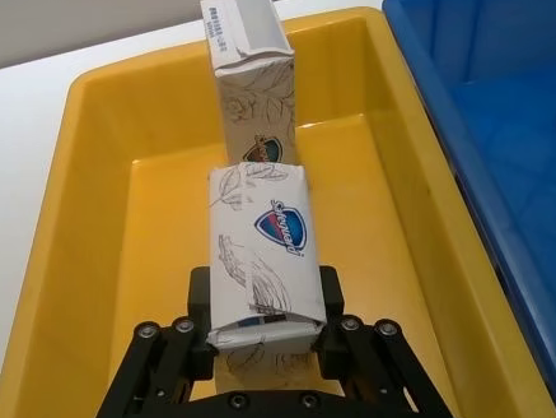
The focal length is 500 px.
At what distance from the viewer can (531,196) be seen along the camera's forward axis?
26.7 centimetres

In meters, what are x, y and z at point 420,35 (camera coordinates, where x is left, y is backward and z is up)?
(-0.079, -0.291, 0.097)

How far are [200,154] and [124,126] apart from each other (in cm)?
5.1

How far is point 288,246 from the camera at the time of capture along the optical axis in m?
0.156

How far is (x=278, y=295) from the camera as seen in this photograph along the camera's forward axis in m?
0.148

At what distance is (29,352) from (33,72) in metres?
0.308

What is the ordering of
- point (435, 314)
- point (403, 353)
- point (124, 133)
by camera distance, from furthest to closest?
1. point (124, 133)
2. point (435, 314)
3. point (403, 353)

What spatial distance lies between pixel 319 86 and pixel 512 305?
0.586ft

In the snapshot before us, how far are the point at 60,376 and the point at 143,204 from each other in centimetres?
13.0

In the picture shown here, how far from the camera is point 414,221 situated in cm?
23.6

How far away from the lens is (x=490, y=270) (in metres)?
0.171

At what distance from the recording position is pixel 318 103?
316 mm

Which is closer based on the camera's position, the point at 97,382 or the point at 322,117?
the point at 97,382

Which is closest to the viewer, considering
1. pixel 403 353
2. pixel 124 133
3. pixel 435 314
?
pixel 403 353

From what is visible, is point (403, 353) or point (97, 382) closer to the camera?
point (403, 353)

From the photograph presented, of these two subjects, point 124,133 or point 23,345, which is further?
point 124,133

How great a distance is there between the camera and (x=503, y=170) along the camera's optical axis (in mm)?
280

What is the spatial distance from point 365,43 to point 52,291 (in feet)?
0.674

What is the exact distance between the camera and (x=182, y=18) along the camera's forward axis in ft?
1.414

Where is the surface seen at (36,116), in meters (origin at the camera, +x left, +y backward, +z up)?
(0.187, -0.378, 0.072)

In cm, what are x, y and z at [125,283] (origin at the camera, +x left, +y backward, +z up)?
(8.5, -27.2, -4.1)

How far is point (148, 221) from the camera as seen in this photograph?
29.8cm

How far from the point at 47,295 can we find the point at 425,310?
170mm
